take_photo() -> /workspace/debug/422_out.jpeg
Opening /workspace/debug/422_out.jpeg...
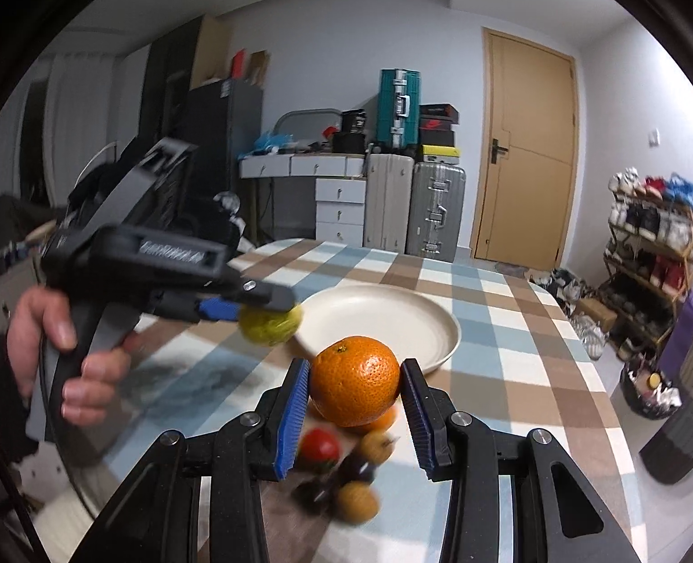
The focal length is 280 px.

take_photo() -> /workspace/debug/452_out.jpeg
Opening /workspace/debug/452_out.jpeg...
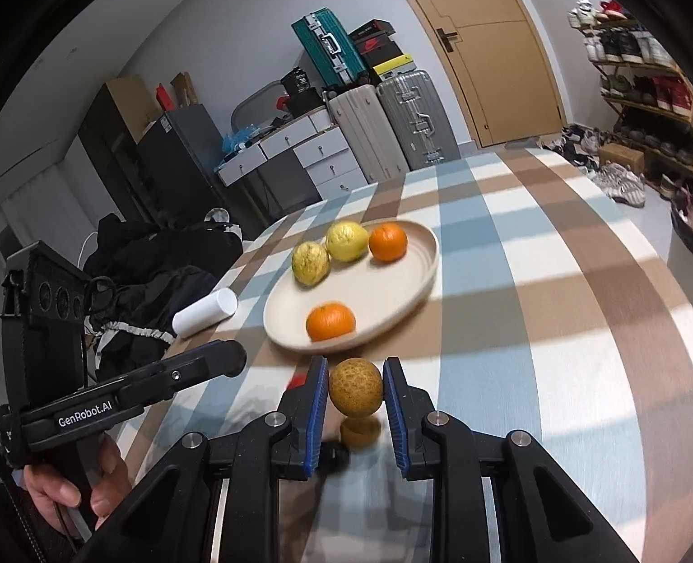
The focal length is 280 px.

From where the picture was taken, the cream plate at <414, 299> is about 8.7 in away.
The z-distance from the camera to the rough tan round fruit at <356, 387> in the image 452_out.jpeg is 4.5 in.
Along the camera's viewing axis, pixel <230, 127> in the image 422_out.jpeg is 74.3 in out.
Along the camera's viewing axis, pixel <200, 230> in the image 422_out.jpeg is 33.1 in out.
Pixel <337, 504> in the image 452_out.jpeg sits 5.3 in from the camera.
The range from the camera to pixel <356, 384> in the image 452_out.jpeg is 4.5 in.
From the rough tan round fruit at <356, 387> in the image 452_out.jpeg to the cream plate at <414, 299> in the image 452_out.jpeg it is 4.8 in.
